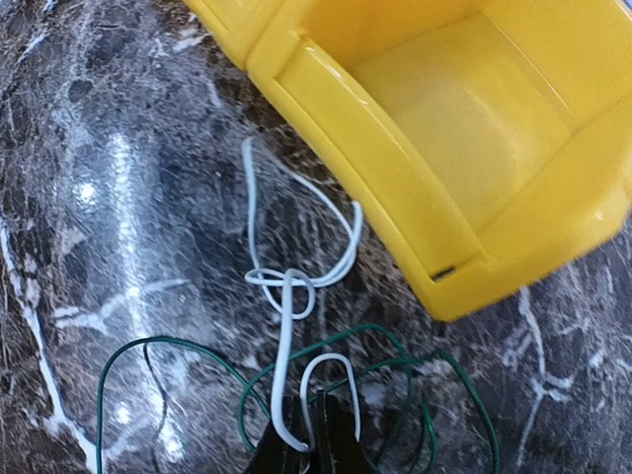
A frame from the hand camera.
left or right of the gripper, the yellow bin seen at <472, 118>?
Pretty sure it's right.

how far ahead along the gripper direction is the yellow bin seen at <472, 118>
Estimated 10.0 centimetres.

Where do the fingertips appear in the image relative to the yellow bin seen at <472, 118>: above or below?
In the image, the fingertips are below the yellow bin seen at <472, 118>.

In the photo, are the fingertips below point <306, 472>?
No.

